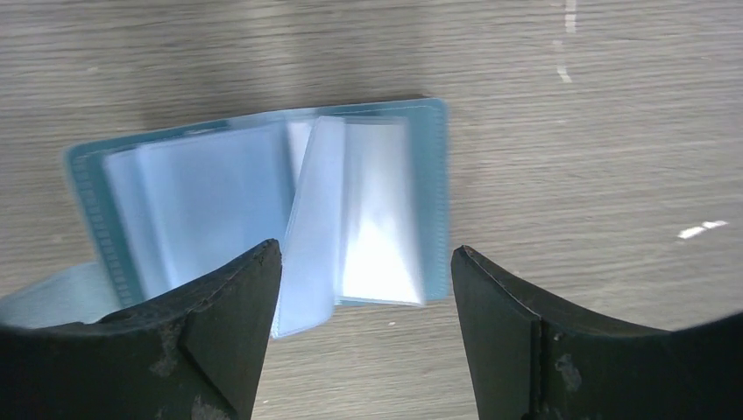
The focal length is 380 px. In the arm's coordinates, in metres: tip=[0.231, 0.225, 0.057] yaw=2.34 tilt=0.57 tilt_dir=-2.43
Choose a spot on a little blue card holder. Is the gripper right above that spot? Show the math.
Little blue card holder: pixel (323, 178)
Where the gripper would land: (364, 220)
Offset right in the image: about -0.019 m
Offset up in the image: about 0.022 m
Image right, in the arm's axes = (cos(yaw), sin(yaw)) = (cos(2.34), sin(2.34)) = (-0.696, 0.718)
Image up, in the arm's axes = (-sin(yaw), cos(yaw)) = (-0.718, -0.696)
Move = offset right * image right + offset up * image up = -0.019 * (-0.696, 0.718) + 0.022 * (-0.718, -0.696) = (-0.003, -0.029) m
New position = tip + move = (0.231, 0.225) + (-0.003, -0.029) = (0.228, 0.196) m
Length of the move = sqrt((-0.003)^2 + (-0.029)^2) = 0.029 m
Lined up (within 0.02 m)? 0.029 >= 0.02, so no
